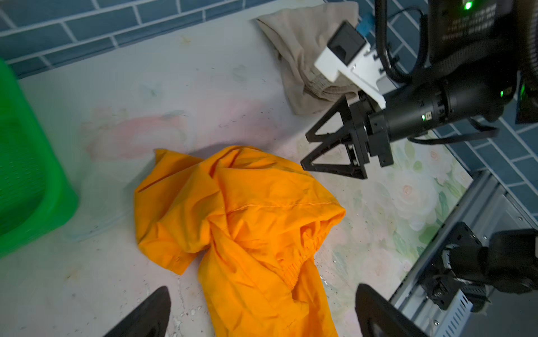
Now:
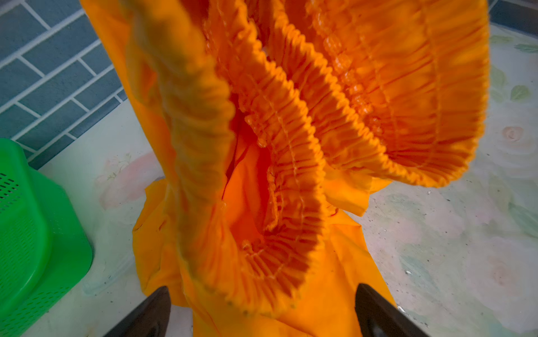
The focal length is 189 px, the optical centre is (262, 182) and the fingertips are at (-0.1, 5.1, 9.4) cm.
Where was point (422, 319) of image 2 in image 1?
[335, 290]
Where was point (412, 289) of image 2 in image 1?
[334, 272]
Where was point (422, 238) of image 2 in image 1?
[347, 242]
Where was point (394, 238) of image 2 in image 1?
[332, 239]
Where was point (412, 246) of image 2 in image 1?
[340, 246]
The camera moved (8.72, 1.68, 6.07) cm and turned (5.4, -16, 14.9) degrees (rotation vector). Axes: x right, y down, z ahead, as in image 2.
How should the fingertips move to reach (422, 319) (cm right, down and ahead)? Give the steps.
In image 1: (335, 290)
Lens distortion: small, but non-square pixels can throw off triangulation
Estimated depth ≈ 22.1 cm
Right of the camera ≈ 18.9 cm
Down from the camera ≈ 15.0 cm
Offset = (right, down, depth) − fingertips = (18.9, 15.0, 22.1) − (-0.1, 5.1, 9.4) = (19.0, 9.9, 12.7) cm
Between the fingers? no
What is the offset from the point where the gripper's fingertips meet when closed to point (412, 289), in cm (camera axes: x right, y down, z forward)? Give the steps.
In image 1: (334, 272)
Lens distortion: small, but non-square pixels can throw off triangulation
Estimated depth ≈ 23.3 cm
Right of the camera ≈ 18.6 cm
Down from the camera ≈ 12.3 cm
Offset = (right, down, depth) − fingertips = (18.6, 12.3, 23.3) − (-0.1, 5.1, 9.4) = (18.7, 7.2, 13.9) cm
Between the fingers? no
